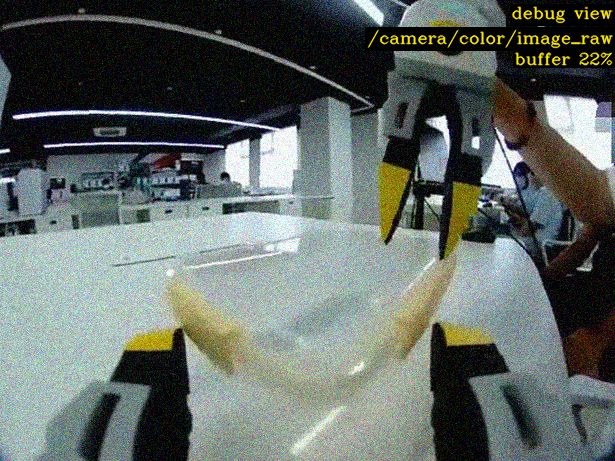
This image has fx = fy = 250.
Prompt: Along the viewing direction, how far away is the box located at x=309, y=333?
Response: I'd estimate 0.21 meters.

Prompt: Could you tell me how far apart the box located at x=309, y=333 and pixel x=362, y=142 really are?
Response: They're about 5.10 meters apart.

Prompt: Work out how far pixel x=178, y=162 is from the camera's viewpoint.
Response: I'd estimate 5.20 meters.

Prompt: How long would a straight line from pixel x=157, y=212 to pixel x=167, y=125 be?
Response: About 4.28 meters.

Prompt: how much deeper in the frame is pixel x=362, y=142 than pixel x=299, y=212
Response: About 1.52 meters further away.

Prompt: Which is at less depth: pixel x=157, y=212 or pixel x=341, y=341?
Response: That's pixel x=341, y=341.

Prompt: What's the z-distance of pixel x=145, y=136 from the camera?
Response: The depth is 5.03 meters.

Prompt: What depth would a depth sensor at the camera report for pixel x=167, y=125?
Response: The depth is 5.00 meters.

